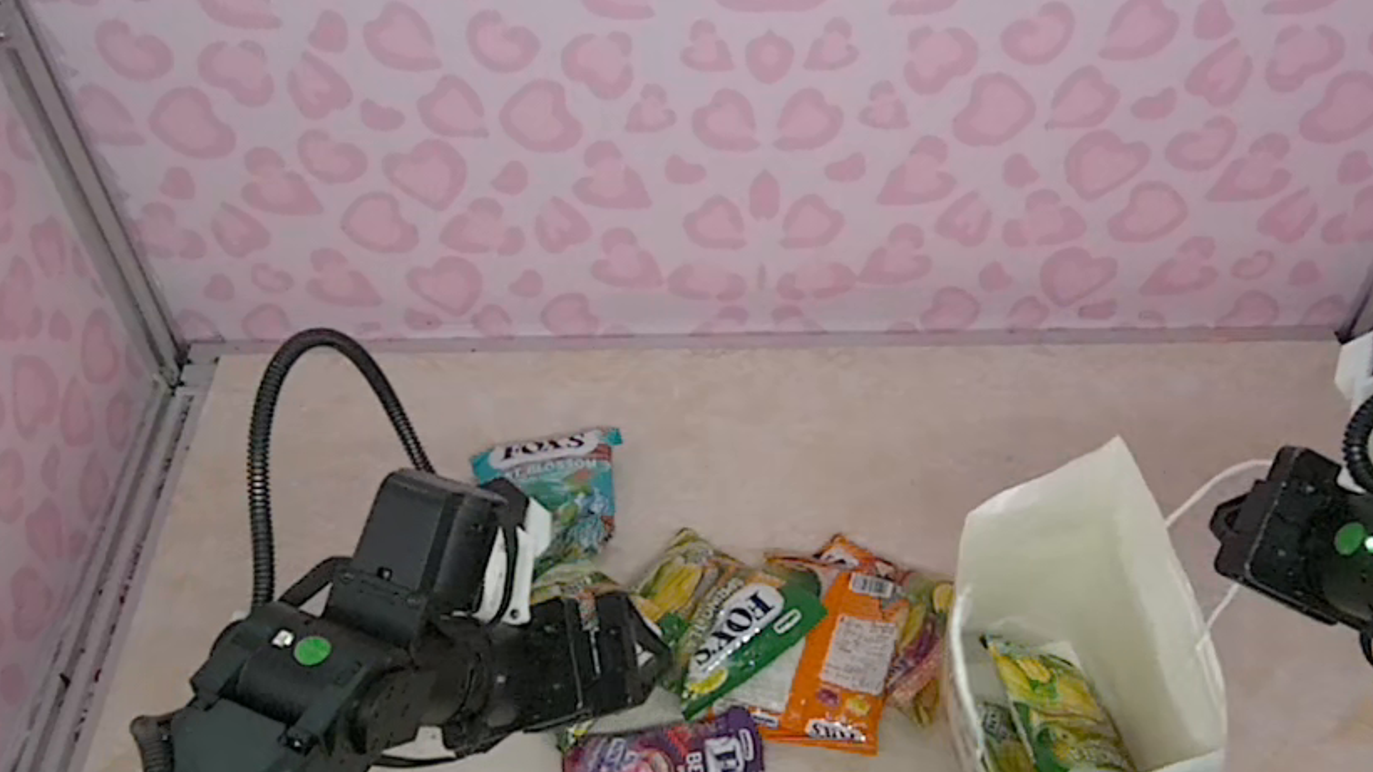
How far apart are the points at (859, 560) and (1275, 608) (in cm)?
46.3
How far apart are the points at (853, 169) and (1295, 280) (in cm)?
47.0
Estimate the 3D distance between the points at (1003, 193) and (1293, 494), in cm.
62.5
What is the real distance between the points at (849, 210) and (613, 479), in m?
0.329
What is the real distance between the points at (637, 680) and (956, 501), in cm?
50.7
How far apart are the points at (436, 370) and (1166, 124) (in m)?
0.705
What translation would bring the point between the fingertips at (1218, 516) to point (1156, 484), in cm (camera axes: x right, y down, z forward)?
-1.1, -1.5, 6.2
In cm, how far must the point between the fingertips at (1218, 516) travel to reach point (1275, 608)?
8.5
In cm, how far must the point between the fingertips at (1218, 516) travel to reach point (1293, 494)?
10.7
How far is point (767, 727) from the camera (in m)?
0.950
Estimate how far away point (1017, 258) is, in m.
1.203
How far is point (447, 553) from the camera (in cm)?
60.4
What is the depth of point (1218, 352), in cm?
123.4
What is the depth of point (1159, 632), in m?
0.740
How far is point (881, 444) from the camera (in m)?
1.161
